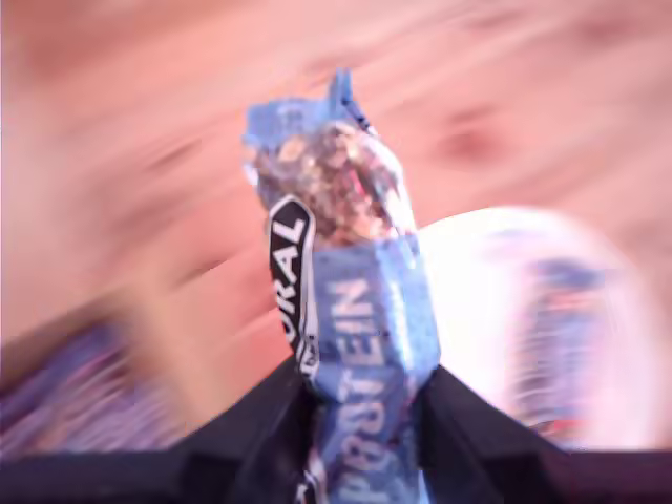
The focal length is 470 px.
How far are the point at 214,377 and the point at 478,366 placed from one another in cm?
17.2

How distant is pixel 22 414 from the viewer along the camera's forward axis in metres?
0.244

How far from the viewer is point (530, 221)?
1.082ft

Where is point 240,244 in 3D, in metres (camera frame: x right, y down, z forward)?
(-0.072, -0.010, 0.335)

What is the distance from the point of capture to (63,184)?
33.3 cm

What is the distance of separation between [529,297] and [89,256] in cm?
30.3

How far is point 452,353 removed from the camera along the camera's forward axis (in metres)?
0.318

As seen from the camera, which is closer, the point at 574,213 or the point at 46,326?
the point at 46,326

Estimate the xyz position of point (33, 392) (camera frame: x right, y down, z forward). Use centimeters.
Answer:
(-16.1, 7.0, 24.7)

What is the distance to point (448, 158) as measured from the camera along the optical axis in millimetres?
381

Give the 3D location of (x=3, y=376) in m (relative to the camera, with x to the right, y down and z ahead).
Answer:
(-0.183, 0.064, 0.257)

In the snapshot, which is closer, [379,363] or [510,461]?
[510,461]

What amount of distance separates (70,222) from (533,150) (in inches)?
14.00

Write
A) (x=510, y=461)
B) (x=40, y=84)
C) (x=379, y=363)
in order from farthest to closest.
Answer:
1. (x=40, y=84)
2. (x=379, y=363)
3. (x=510, y=461)

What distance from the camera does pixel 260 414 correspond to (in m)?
0.093

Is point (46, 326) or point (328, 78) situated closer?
point (46, 326)

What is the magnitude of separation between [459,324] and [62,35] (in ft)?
1.231

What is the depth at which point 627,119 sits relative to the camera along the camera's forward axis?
1.375 feet

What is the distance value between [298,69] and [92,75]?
158 mm

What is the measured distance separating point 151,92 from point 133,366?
215 millimetres

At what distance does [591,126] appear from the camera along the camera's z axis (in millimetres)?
411

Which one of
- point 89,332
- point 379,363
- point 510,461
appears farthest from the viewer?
point 89,332

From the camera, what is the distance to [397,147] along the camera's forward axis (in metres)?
0.378
